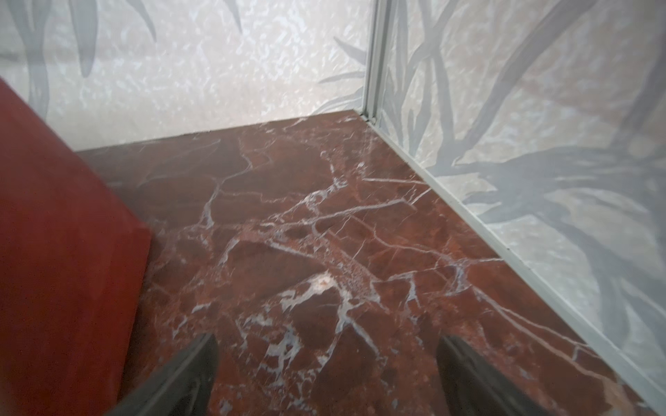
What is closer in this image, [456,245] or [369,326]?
[369,326]

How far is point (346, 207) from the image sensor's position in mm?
280

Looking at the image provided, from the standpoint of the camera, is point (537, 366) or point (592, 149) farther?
point (592, 149)

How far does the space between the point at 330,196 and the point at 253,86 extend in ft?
0.904

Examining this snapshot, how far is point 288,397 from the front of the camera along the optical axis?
0.510ft

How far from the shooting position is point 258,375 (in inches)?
6.46

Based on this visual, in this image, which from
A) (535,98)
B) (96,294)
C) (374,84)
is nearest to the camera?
(96,294)

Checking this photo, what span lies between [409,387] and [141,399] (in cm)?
15.8

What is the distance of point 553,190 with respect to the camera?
24.2 centimetres

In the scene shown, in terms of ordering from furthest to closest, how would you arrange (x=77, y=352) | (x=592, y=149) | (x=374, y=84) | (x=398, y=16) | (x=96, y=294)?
(x=374, y=84) > (x=398, y=16) > (x=592, y=149) > (x=96, y=294) > (x=77, y=352)

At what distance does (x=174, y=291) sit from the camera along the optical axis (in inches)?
8.15

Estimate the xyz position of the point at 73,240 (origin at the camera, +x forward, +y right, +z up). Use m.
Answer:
(0.146, -0.157, -0.018)

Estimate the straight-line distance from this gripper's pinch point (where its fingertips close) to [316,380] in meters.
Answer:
0.090

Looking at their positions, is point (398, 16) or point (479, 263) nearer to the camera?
point (479, 263)

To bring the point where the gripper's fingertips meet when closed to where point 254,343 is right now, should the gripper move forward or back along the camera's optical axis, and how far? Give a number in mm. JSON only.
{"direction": "forward", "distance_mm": 83}

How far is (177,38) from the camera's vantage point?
1.177 feet

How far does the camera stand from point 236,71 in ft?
1.344

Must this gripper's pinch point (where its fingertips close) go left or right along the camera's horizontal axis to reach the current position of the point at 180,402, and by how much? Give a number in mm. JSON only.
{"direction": "left", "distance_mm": 47}

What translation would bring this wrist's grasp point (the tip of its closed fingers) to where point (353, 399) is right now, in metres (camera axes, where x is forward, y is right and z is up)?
(0.059, 0.018, -0.067)

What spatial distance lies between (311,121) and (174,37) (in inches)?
9.39

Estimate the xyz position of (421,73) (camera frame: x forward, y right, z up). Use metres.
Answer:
(0.379, 0.156, 0.206)

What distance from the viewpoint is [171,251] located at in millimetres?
237

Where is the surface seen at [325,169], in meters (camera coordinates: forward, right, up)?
(0.334, 0.000, 0.053)

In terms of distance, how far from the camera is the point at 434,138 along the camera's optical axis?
382 mm

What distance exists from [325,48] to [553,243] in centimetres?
43.7

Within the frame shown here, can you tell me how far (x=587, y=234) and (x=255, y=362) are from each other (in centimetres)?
31.6

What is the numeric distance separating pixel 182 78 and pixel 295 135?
204 millimetres
